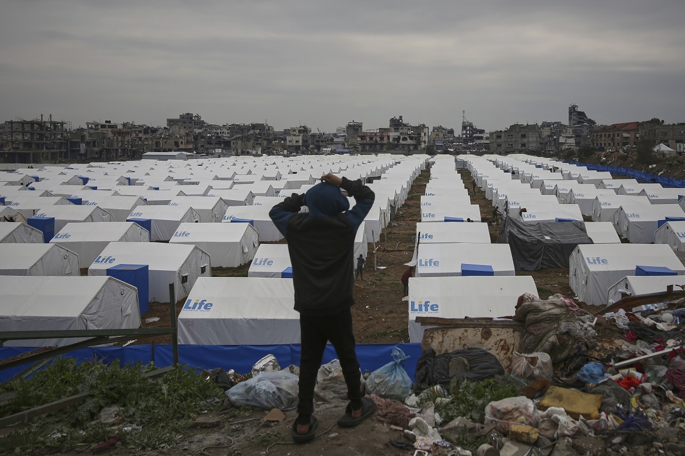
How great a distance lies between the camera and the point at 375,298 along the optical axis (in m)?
18.3

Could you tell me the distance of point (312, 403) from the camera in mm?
4398

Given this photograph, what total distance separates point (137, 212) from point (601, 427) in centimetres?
2777

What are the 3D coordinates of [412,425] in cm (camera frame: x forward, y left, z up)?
(448, -57, -161)

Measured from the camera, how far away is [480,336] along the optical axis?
657cm

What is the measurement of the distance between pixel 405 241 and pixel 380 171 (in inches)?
1668

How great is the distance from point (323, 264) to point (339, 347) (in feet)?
2.35

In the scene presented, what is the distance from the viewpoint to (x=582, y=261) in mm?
17656

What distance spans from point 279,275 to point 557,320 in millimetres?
12506

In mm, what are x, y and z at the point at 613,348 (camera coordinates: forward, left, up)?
(6109, -3010, -1339)

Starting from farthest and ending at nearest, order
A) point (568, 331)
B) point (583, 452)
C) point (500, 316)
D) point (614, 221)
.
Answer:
1. point (614, 221)
2. point (500, 316)
3. point (568, 331)
4. point (583, 452)

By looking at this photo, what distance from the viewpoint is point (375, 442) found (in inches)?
164

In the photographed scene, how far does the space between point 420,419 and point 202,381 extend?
2.41m

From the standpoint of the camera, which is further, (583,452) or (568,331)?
(568,331)

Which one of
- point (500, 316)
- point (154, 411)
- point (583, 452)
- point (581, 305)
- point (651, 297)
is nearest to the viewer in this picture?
point (583, 452)

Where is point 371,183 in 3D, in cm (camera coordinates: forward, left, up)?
(4806, -252, 391)

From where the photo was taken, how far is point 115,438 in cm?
445

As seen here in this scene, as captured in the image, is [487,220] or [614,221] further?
[487,220]

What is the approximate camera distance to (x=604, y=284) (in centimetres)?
1691

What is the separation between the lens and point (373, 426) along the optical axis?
4469mm

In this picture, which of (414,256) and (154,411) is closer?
(154,411)

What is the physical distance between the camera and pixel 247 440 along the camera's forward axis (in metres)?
4.41

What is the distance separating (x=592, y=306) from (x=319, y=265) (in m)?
15.0
